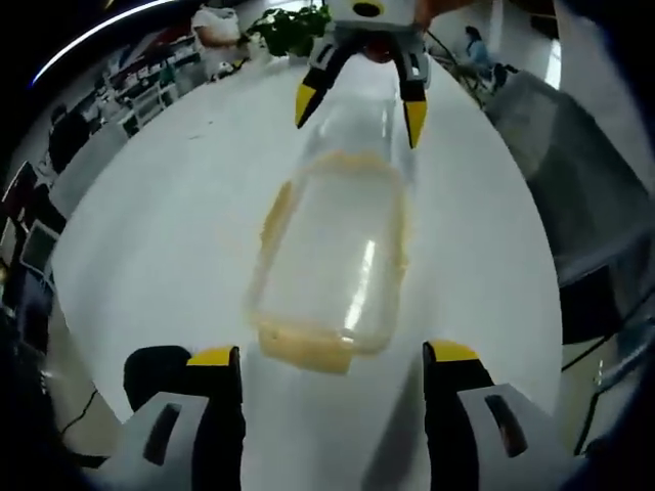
I need to know if the spot at (x=284, y=135) is closer than 10 cm to the camera. Yes or no?
Answer:
no
is the spot at (x=193, y=350) further away than 30 cm from cam
Yes or no?
Answer:
no
Please compare the white table at (x=154, y=235) and the spot at (x=389, y=354) and say which is nearer to the camera.
Answer:
the spot at (x=389, y=354)
